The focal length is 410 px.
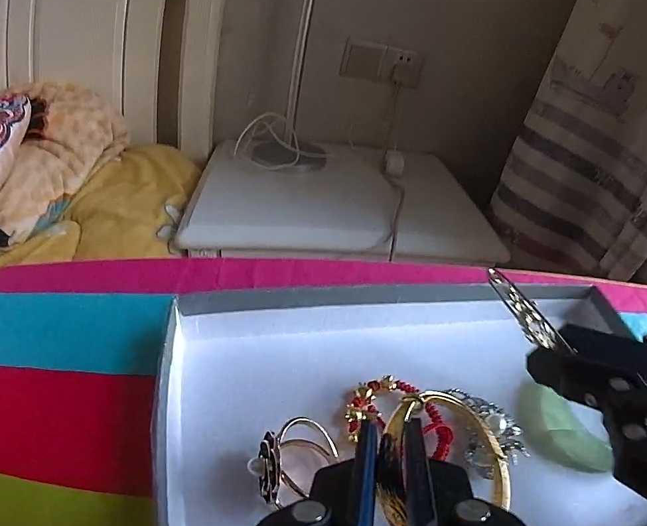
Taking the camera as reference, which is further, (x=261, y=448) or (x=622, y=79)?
(x=622, y=79)

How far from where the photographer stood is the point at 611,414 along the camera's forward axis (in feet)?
0.351

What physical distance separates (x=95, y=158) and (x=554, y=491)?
2.738ft

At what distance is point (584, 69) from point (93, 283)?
747mm

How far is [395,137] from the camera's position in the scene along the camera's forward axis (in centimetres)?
92.5

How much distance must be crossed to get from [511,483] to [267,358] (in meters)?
0.142

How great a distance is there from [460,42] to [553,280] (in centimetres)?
71.0

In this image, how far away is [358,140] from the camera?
92.1 centimetres

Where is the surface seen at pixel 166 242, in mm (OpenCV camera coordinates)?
(-237, -37, 590)

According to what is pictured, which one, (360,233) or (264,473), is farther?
(360,233)

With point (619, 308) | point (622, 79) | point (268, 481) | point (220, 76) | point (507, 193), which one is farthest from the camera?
point (220, 76)

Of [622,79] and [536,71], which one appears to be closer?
[622,79]

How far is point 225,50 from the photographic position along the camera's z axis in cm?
77.0

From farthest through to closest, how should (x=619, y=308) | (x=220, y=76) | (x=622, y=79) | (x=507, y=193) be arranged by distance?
(x=220, y=76)
(x=507, y=193)
(x=622, y=79)
(x=619, y=308)

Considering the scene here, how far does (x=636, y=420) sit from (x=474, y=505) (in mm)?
78

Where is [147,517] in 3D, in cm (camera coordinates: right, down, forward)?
(-8.2, 10.3, 14.0)

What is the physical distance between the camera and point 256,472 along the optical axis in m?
0.145

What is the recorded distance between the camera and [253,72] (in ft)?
2.649

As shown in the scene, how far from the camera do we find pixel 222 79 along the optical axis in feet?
2.649

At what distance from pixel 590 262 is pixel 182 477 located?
2.426 ft

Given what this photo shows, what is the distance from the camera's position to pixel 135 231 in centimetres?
58.5

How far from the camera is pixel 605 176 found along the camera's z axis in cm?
59.4

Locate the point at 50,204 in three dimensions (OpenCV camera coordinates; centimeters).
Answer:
(-46.4, -11.8, 57.6)
